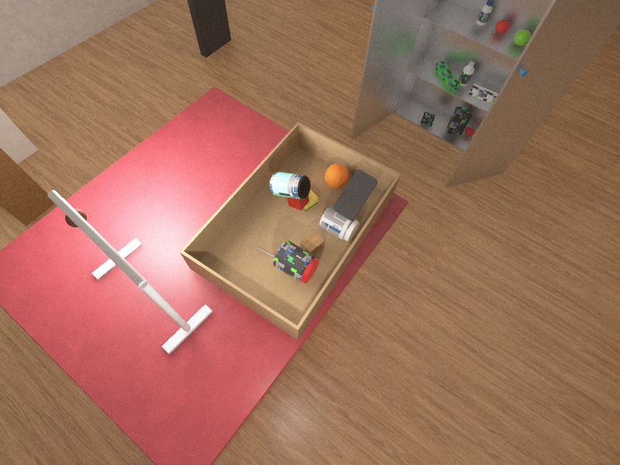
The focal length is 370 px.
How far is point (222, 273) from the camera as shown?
1146mm

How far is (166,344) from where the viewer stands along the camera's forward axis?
103.2 centimetres

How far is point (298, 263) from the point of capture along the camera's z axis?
1.054 meters

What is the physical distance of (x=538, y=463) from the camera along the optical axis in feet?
5.048

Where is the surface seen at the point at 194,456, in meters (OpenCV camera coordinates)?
(-0.282, 0.550, 0.917)

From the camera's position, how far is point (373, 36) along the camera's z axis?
1760 millimetres

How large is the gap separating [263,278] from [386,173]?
0.523m

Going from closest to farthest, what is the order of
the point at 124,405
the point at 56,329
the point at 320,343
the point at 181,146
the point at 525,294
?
the point at 124,405, the point at 56,329, the point at 181,146, the point at 320,343, the point at 525,294

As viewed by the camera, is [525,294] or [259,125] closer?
[259,125]

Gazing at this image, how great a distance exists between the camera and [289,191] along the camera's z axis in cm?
112.6

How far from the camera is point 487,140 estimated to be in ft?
6.195

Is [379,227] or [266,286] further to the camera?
[379,227]

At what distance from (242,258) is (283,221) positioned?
0.601ft

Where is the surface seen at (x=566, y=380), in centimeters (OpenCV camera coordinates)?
(116.8, 67.1, 170.0)

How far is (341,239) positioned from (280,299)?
0.914 feet

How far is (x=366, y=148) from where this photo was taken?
2.329 metres

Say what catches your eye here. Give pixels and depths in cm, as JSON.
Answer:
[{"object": "block", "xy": [312, 243], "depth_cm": 114.5}, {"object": "jar", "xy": [338, 225], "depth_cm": 115.8}, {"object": "can", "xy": [290, 185], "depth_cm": 111.8}]

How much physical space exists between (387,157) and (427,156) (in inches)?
9.91
